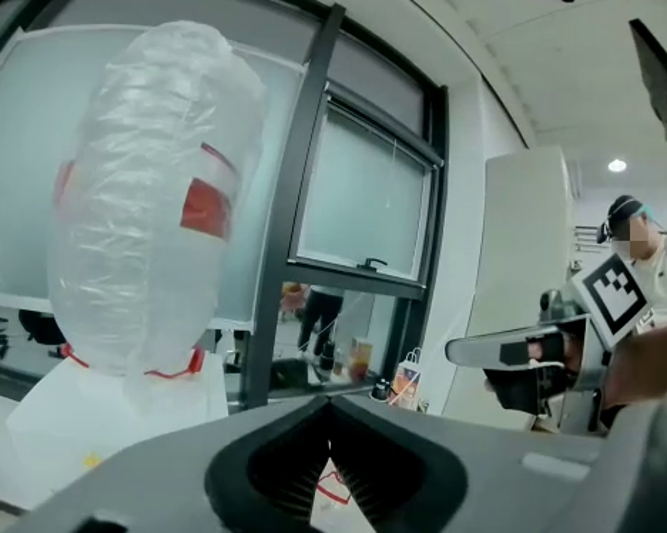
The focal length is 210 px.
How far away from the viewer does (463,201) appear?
114.7 cm

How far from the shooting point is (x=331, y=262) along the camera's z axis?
0.92 metres

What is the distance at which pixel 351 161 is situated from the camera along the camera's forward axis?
1017mm

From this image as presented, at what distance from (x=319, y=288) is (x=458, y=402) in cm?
96.9

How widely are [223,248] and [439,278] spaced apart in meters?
1.21

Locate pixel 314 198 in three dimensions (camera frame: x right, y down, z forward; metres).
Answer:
(-0.083, -0.298, 0.926)

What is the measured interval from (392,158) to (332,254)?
2.222ft

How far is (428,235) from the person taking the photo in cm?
125.9

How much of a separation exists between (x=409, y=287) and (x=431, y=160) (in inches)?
31.35

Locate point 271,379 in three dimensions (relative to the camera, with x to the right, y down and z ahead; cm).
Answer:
(-32.9, 59.6, 101.0)

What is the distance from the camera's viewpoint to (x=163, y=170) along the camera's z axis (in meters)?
0.18

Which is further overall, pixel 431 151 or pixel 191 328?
pixel 431 151

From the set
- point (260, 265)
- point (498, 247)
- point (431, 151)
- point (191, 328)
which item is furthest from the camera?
point (431, 151)

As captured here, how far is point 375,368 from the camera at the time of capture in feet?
4.55

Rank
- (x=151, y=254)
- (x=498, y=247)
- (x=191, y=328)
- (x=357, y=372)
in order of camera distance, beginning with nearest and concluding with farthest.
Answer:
(x=151, y=254), (x=191, y=328), (x=498, y=247), (x=357, y=372)

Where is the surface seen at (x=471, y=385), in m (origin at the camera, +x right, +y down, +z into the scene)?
(0.717, 0.596, 0.895)

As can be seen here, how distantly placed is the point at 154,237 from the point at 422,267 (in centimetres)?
129.2

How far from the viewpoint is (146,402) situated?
18.8 cm

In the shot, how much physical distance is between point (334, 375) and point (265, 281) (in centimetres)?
82.2

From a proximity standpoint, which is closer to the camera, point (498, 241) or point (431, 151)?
point (498, 241)

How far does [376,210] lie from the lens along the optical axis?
1109 millimetres

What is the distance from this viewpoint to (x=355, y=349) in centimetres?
128.2

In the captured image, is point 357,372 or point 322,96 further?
point 357,372
